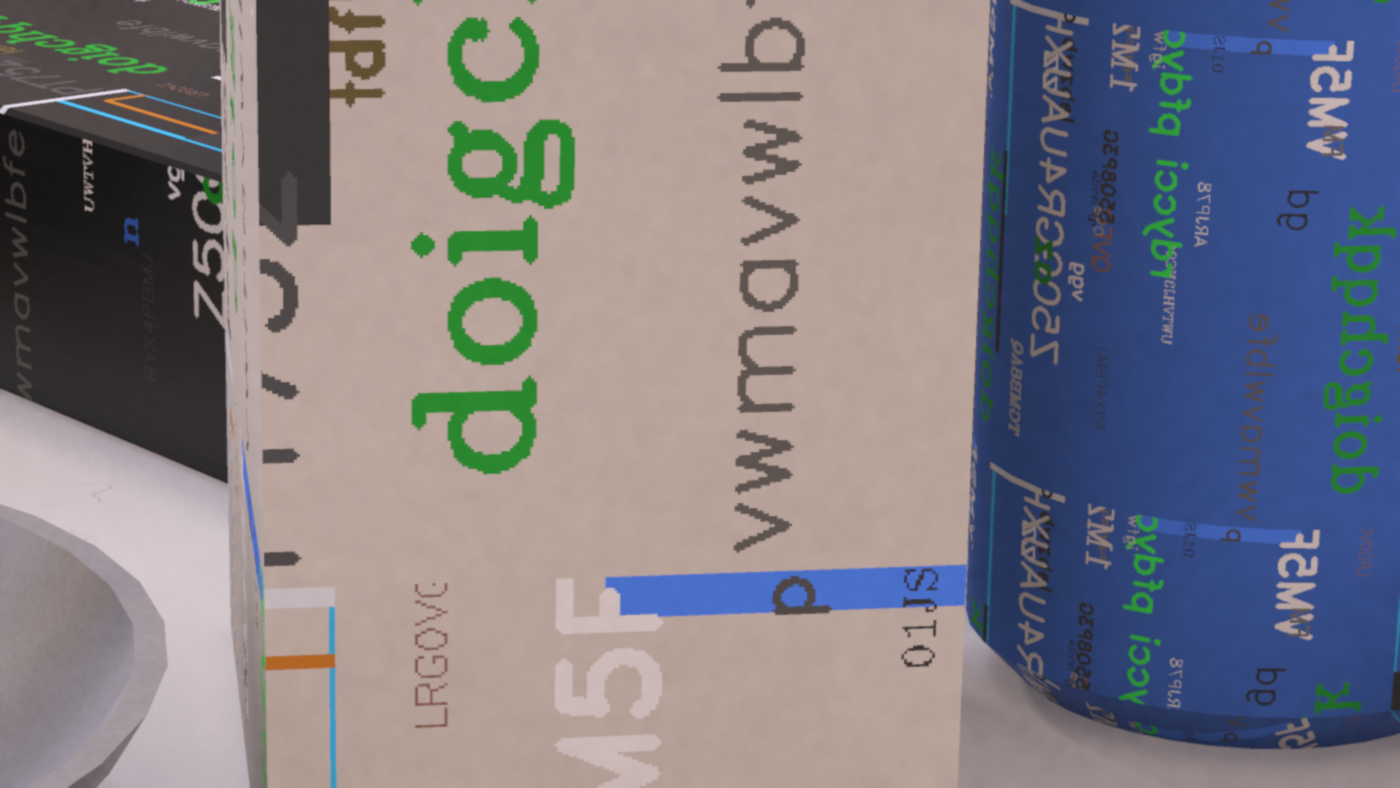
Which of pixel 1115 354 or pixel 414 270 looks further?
pixel 1115 354

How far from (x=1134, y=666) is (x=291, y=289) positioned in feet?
0.380

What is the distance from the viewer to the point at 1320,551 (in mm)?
387

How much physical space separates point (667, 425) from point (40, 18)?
270mm

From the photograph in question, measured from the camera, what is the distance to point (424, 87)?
320mm

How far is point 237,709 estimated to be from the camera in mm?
405

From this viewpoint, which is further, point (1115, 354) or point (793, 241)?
point (1115, 354)

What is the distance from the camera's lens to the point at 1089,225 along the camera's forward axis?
386mm

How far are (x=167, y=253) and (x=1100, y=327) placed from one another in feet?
0.488

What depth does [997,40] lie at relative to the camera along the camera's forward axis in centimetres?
39.8

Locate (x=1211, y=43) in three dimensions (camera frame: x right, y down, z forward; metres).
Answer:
(0.052, -0.036, 0.373)

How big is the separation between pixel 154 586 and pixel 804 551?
13.0cm

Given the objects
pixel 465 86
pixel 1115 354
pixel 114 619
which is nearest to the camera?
pixel 465 86

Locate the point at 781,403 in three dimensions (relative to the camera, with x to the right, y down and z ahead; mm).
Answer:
(7, 1, 334)

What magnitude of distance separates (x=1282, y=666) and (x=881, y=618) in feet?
0.220

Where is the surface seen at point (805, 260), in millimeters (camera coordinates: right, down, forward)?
(10, -12, 330)

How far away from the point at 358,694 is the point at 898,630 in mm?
51

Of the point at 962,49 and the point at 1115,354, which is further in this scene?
the point at 1115,354

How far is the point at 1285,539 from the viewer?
386 mm

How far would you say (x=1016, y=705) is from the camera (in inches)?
16.17

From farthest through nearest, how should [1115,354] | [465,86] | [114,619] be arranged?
[1115,354], [114,619], [465,86]

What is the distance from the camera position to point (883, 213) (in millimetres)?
330

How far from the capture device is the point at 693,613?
0.338 meters
